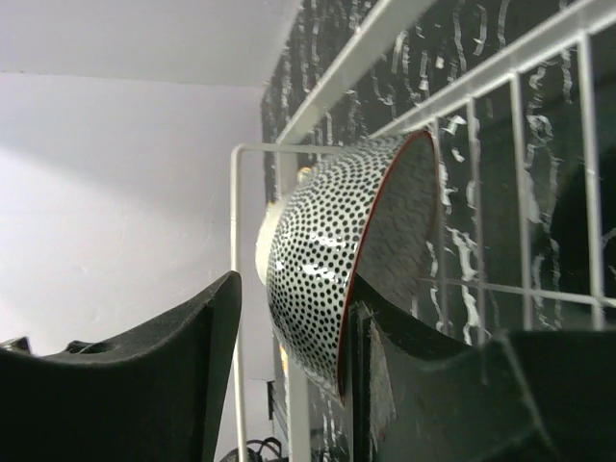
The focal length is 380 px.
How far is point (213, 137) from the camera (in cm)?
90.6
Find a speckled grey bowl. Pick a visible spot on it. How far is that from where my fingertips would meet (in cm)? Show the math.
Where the fingertips would meet: at (288, 277), depth ≈ 14.9 cm
Speckled grey bowl: at (360, 214), depth ≈ 11.4 cm
Forward = object depth − fingertip depth = 11.4 − 14.9 = -3.5 cm
Right of the fingertips ≈ 2.4 cm
Down from the fingertips ≈ -2.3 cm
Distance = √(forward² + right² + down²) = √((-3.5)² + 2.4² + (-2.3)²) = 4.8 cm
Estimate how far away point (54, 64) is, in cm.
77.0
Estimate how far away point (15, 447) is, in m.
0.04
